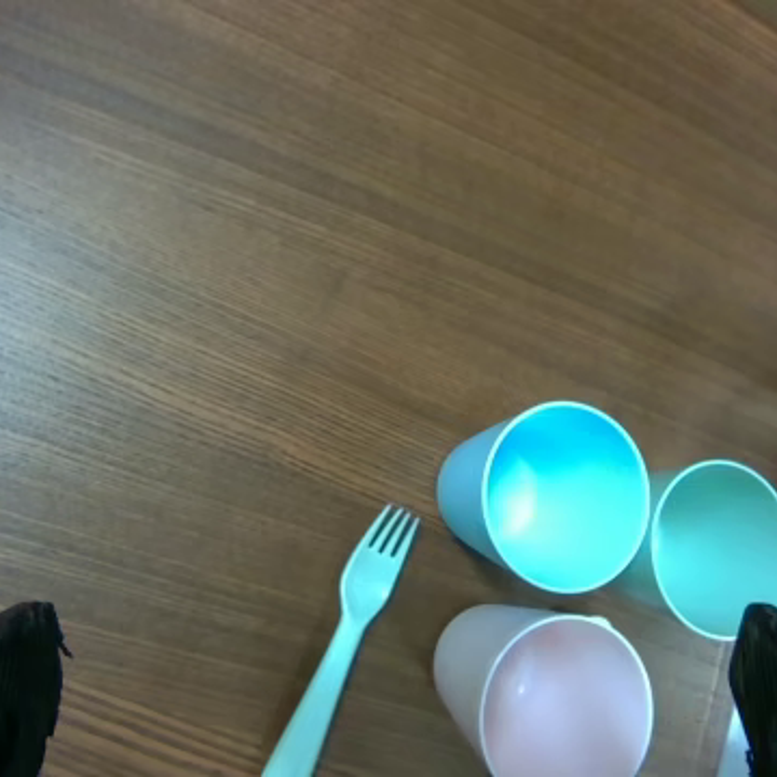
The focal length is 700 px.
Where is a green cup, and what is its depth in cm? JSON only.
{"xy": [713, 564], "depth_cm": 33.5}
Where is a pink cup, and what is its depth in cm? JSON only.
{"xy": [540, 676], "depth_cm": 29.2}
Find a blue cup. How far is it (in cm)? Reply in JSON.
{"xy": [544, 478], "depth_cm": 35.2}
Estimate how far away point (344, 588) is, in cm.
33.0
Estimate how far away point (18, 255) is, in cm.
31.1
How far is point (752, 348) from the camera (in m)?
0.421
